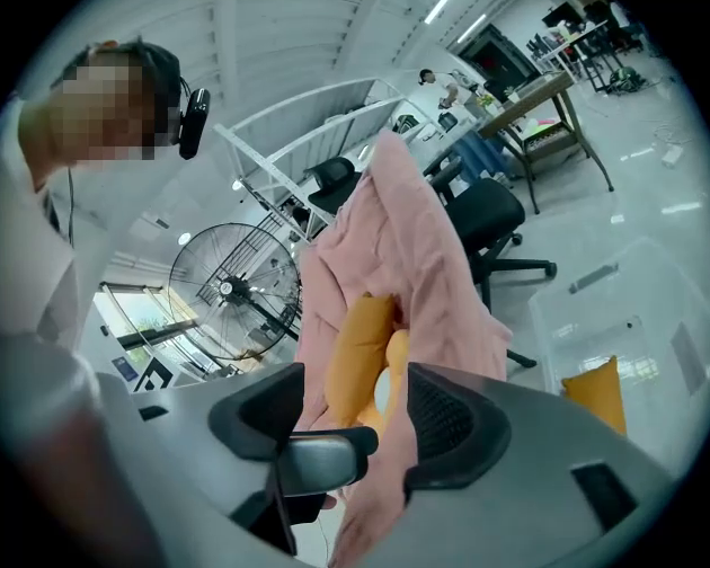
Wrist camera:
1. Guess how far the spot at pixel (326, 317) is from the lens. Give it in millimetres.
635 millimetres
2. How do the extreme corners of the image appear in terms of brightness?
The extreme corners are dark, as the wide-angle view fades to black there.
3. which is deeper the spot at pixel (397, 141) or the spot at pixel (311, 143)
the spot at pixel (311, 143)
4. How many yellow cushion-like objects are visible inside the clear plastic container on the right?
There is one yellow cushion-like object in the container.
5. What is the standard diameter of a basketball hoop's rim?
18 inches (about 46 cm)
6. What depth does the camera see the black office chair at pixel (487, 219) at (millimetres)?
475 millimetres
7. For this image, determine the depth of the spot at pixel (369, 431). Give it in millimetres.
131 millimetres
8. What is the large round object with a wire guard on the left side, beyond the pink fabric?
An electric fan
